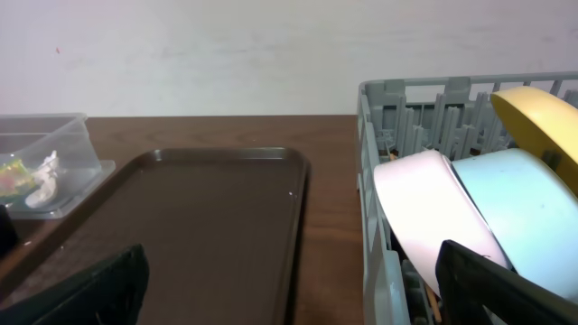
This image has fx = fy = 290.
<question>sideways offset the light blue bowl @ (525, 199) vs gripper
Answer in centimeters.</question>
<answer>Should be 14.7 centimeters right.</answer>
<question>Along the approach direction, how far is the light blue bowl past the fingertips (centimeters)?</question>
<answer>About 8.2 centimeters, forward only.</answer>
